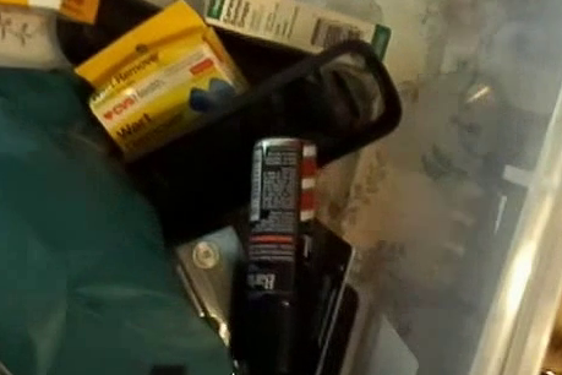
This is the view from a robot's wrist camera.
- width across the yellow box: 6.0 centimetres.
- Euclidean distance the yellow box at [158, 76] to the green bag at [17, 242]: 23.0 centimetres.
- the yellow box longest visible dimension: 8.5 centimetres.
